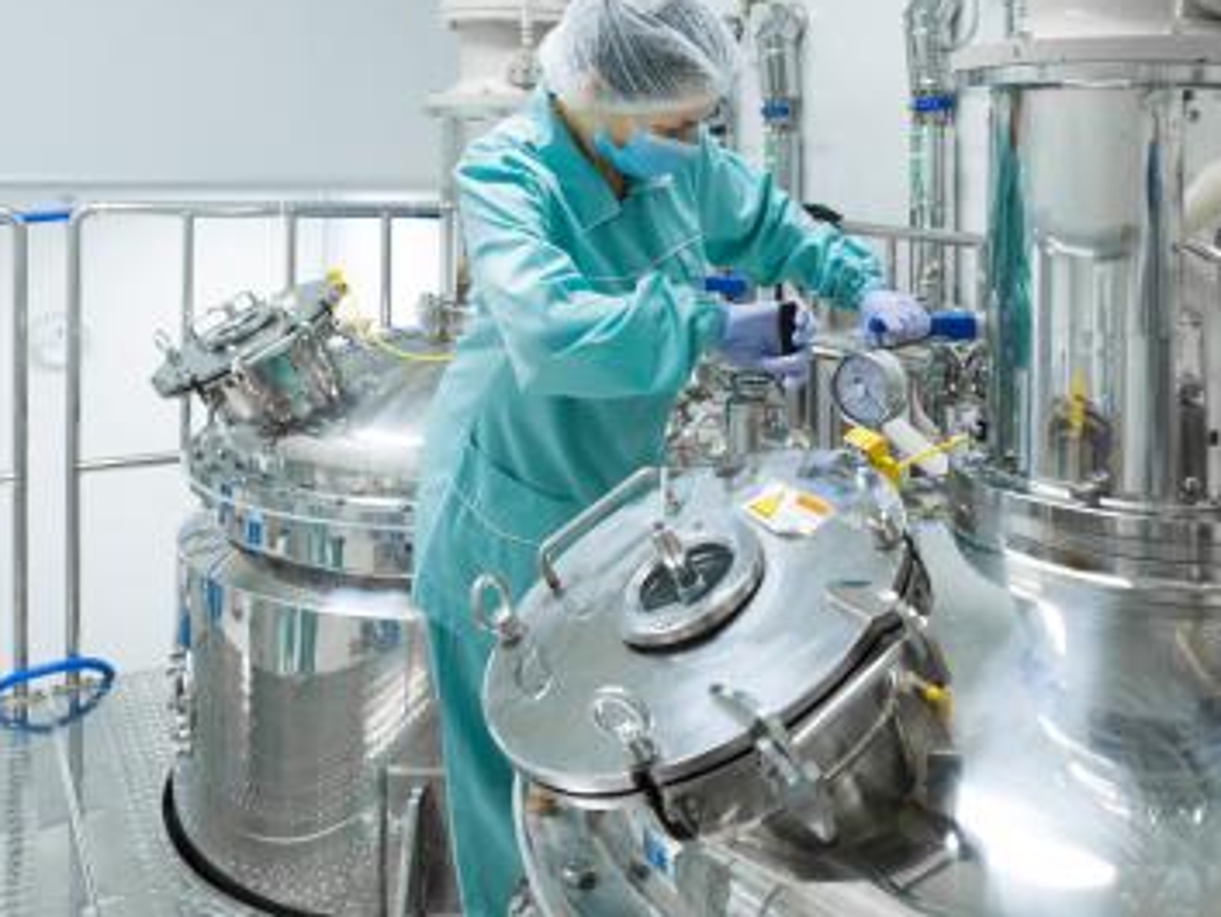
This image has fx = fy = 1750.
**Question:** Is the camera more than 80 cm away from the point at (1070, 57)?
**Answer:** Yes.

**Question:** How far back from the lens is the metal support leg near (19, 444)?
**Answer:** 410 cm.

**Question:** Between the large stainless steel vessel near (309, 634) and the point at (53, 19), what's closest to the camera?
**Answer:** The large stainless steel vessel near (309, 634).

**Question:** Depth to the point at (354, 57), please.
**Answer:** 602 cm.

